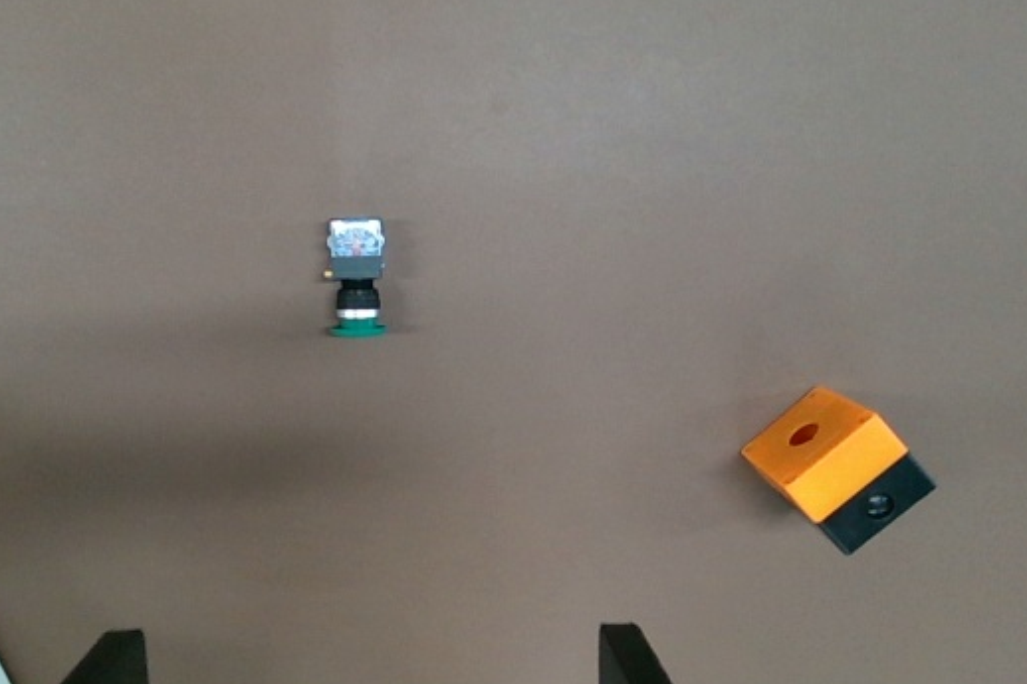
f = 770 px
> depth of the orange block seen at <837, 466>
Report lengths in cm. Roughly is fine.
About 47 centimeters.
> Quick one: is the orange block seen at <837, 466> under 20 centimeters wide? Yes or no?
Yes
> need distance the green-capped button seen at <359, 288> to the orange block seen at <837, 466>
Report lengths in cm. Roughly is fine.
Best guess: 32 centimeters.
